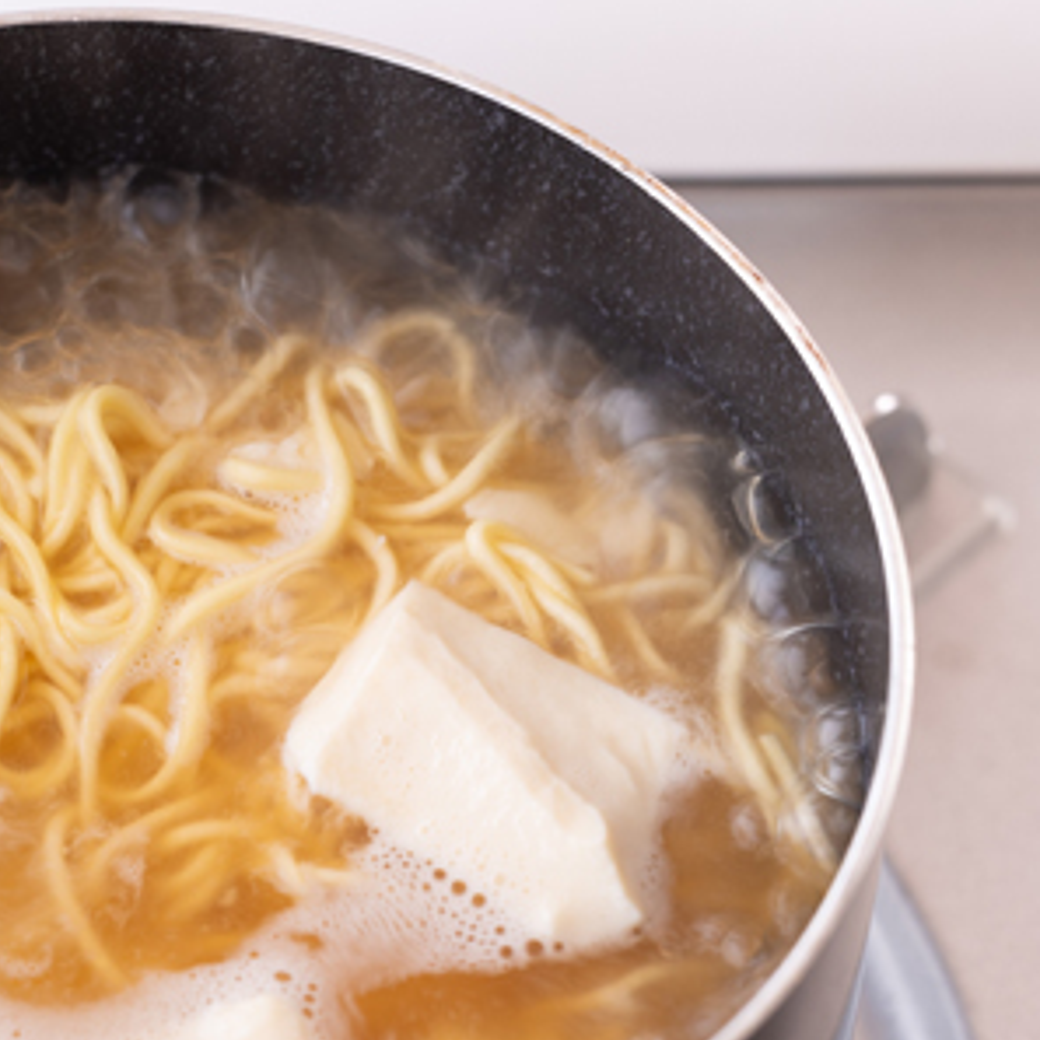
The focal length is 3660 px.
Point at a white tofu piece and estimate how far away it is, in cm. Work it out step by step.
Pixel: (495, 765)
Edge pixels: (334, 663), (646, 859)
Size in pixels = √((646 - 334)² + (859 - 663)²) = 368 px
Physical size ≈ 4.9 cm
Depth = focal length × physical size / size in pixels = 3660 × 4.9 / 368 = 48.7 cm
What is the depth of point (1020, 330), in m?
0.60
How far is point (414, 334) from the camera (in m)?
0.54
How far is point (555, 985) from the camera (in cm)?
47.4
